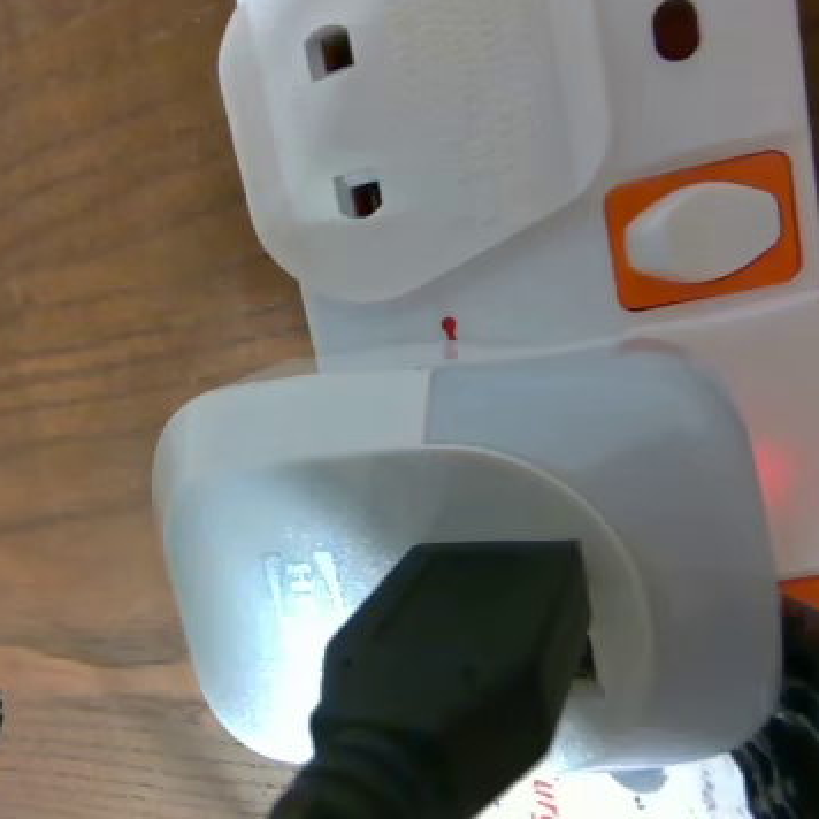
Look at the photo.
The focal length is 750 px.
1. Is the plug at <419, 120> left or right of the robot hand?
[1] left
[2] right
[2] right
2. The plug at <419, 120> — how far ahead of the fingertips along the approach axis? (in cm)
3 cm
3. Which one, up or down in the camera frame, makes the tool point straight at the plug at <419, 120>?
[1] up
[2] down
[1] up
